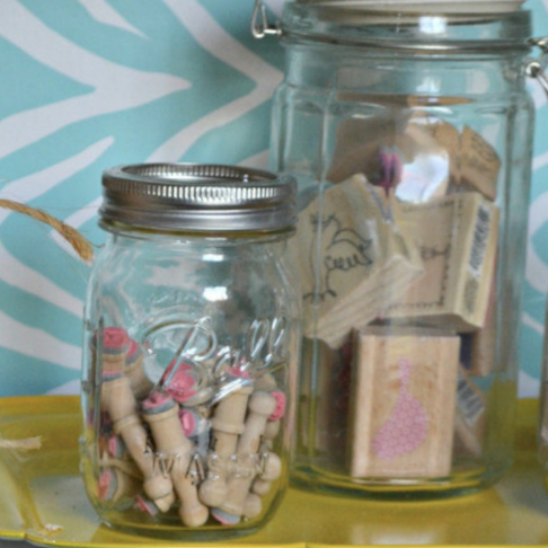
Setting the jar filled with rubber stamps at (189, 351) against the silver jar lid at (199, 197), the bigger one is the jar filled with rubber stamps.
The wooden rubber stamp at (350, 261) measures 5.0 centimeters across.
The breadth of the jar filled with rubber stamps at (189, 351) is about 7.6 centimeters.
